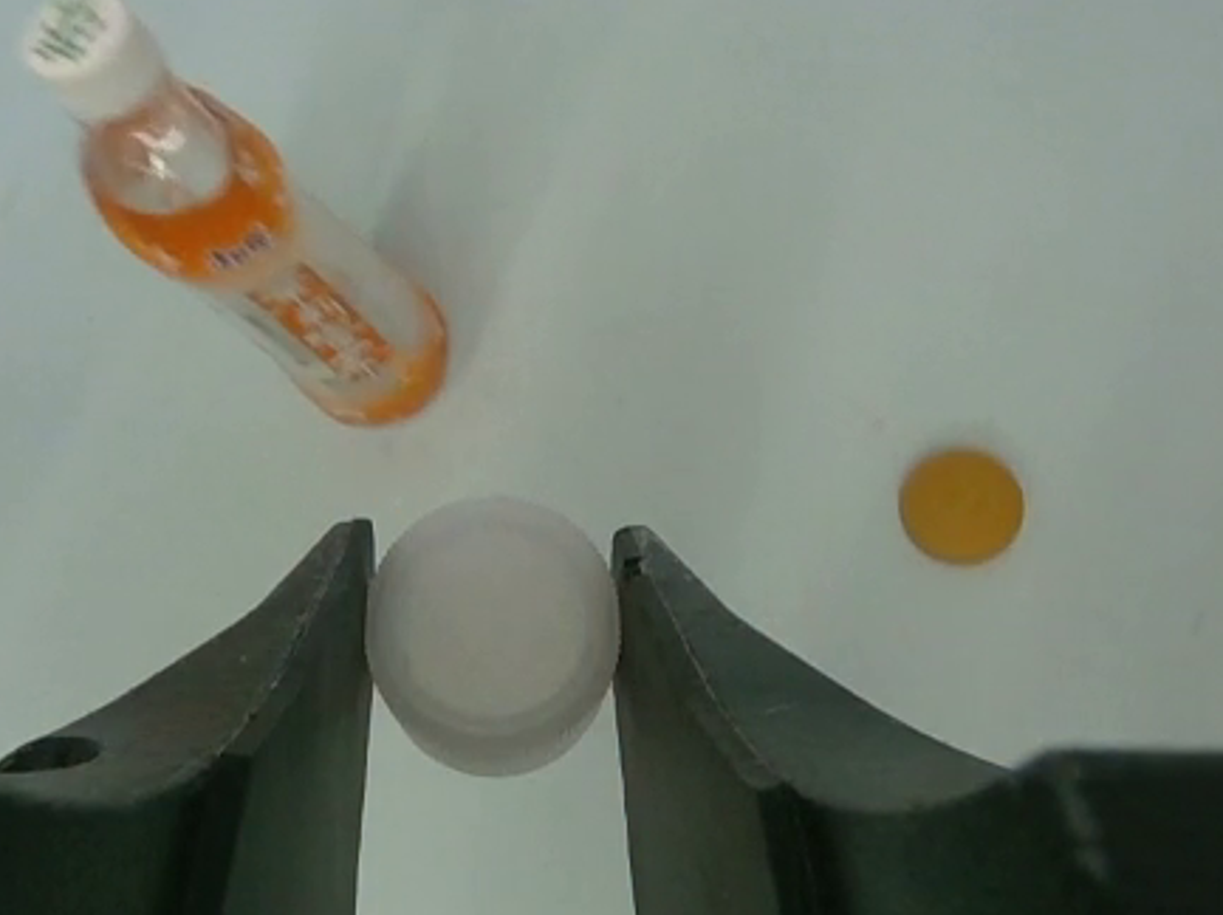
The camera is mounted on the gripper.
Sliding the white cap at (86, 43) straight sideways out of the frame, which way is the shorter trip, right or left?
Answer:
left
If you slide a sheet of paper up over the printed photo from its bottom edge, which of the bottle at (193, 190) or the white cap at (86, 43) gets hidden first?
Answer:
the bottle
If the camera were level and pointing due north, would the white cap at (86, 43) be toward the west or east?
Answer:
west
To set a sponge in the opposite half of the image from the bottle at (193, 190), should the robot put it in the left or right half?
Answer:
right
